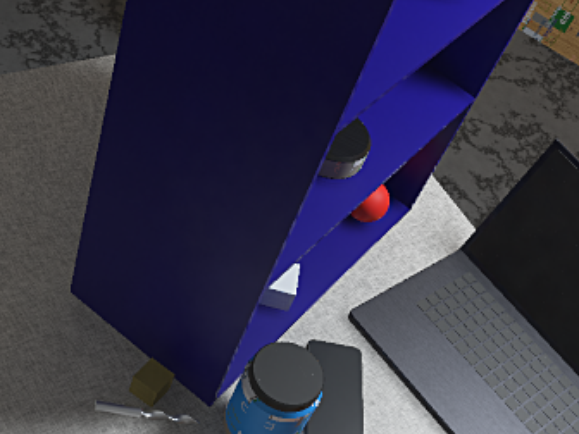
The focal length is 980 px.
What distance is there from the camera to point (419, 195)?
1416 mm

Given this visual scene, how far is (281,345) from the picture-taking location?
103.0cm

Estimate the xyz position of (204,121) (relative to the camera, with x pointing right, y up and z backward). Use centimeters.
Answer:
(-7.3, 8.2, -85.6)

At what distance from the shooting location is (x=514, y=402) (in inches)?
47.38

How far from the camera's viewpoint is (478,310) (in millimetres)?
1287

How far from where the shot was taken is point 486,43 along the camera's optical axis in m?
1.176

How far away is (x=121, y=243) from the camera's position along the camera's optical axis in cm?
102.7

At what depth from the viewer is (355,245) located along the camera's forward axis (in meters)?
1.307

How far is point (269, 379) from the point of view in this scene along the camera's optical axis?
0.998 meters

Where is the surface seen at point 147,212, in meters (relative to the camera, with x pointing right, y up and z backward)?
(-0.139, 0.004, -0.973)

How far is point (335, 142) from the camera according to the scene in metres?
1.044

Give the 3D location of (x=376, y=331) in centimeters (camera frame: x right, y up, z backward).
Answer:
(10.9, -14.4, -121.5)
